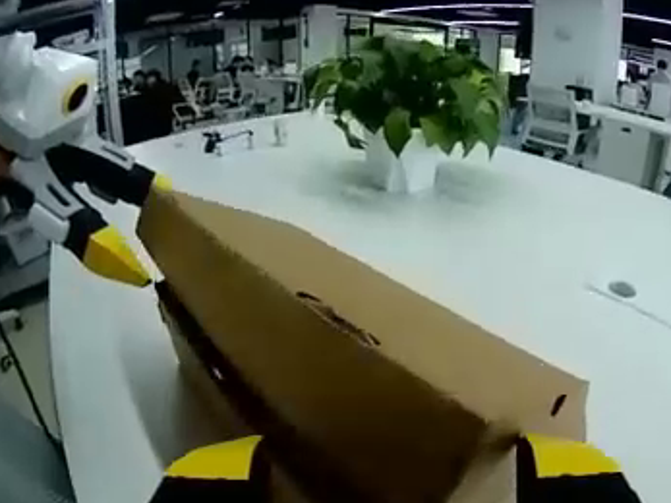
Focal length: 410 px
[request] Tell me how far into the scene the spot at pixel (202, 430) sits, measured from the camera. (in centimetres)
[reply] 29.1
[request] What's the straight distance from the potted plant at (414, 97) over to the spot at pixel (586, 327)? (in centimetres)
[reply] 45.3
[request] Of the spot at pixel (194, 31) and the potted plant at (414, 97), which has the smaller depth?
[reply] potted plant at (414, 97)
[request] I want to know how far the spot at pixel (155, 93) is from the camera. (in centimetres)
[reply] 271.6
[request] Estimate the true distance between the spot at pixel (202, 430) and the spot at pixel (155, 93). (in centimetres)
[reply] 304.4
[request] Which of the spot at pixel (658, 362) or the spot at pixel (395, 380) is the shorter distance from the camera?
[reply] spot at pixel (395, 380)
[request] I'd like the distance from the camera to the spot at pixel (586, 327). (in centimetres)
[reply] 36.9
